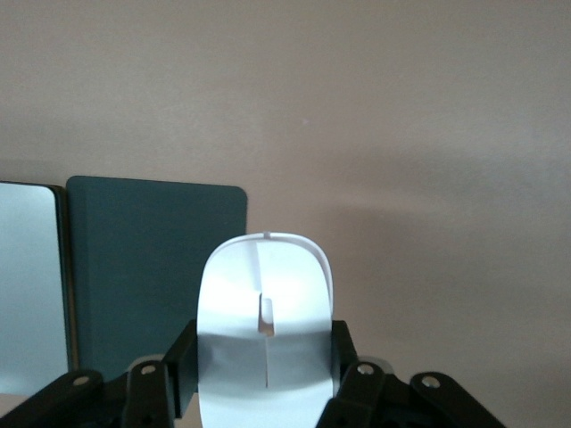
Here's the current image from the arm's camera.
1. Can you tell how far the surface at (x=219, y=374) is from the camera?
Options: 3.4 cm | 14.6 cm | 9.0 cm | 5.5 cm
14.6 cm
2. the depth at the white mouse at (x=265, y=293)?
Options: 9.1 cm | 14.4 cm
14.4 cm
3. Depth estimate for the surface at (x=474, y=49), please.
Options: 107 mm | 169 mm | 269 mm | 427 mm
269 mm
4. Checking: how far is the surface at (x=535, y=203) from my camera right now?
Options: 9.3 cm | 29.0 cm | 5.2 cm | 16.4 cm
29.0 cm
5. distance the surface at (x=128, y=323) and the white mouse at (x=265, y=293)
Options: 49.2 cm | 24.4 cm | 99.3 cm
24.4 cm
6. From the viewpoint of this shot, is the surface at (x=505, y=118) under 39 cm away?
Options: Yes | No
Yes
